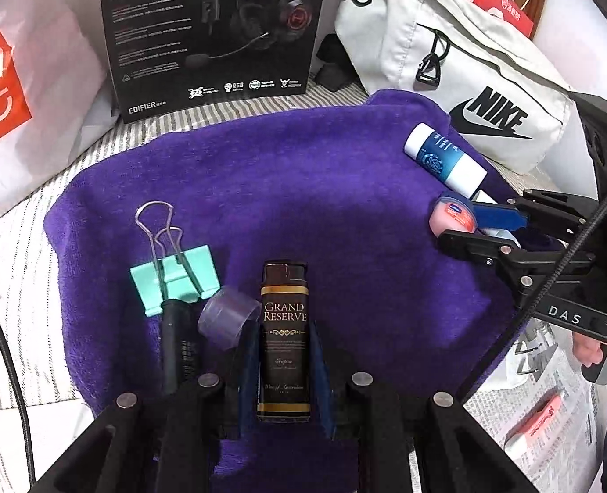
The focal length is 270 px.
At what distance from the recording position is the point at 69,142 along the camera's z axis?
15.7 centimetres

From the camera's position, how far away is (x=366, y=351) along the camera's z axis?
0.420 feet

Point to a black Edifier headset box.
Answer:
[209,30]

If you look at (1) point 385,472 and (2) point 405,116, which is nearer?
(1) point 385,472

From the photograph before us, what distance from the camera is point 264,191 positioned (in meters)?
0.18

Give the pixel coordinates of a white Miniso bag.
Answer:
(2, 100)

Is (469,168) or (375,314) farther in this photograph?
(469,168)

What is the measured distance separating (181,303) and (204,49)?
23.0cm

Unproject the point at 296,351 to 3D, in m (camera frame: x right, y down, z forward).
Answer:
(-0.002, 0.045, 0.111)

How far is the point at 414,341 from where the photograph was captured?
135 mm

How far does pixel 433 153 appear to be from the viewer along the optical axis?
205 mm

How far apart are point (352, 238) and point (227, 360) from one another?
0.357 feet

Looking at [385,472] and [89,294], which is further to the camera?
[89,294]

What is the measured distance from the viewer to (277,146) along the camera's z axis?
0.19 m

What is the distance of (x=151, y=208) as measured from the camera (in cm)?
14.8

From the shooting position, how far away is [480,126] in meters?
0.25

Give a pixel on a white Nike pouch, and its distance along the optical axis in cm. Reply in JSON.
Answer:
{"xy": [476, 87], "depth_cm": 21.6}

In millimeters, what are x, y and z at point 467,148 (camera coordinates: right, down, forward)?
(165, -100, 222)

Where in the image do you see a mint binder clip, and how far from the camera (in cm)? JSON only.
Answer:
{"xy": [176, 273], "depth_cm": 11.7}

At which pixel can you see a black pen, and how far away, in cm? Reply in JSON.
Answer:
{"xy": [176, 341], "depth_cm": 9.8}

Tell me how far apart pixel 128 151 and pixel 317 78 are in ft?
0.90

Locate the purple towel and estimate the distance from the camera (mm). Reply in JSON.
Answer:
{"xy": [288, 201], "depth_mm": 175}

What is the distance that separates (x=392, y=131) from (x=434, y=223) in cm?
11.0
